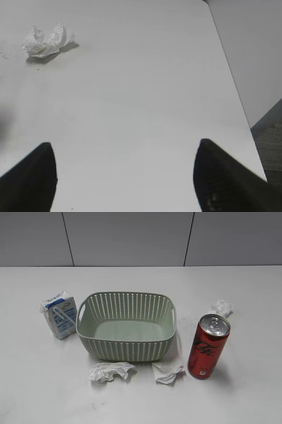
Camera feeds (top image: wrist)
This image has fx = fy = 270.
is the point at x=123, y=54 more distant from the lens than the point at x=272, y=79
yes
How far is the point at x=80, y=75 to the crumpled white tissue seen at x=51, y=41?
78 mm
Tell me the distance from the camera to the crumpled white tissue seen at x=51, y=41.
452 mm
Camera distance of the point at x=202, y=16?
625 mm
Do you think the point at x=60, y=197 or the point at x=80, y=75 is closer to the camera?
the point at x=60, y=197
